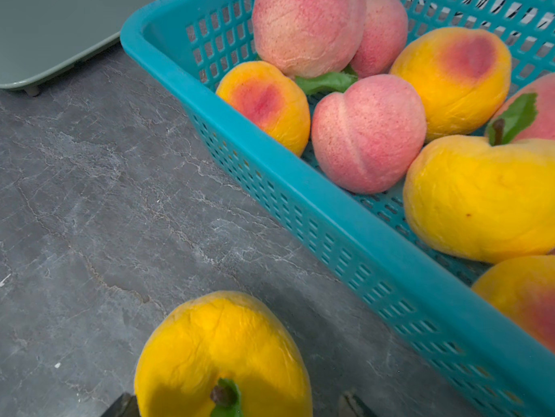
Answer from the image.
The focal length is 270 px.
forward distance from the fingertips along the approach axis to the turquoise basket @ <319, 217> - 2 centimeters.
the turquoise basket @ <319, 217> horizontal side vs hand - Right.
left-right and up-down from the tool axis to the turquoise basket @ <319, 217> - Right by 3 centimeters and up by 5 centimeters.
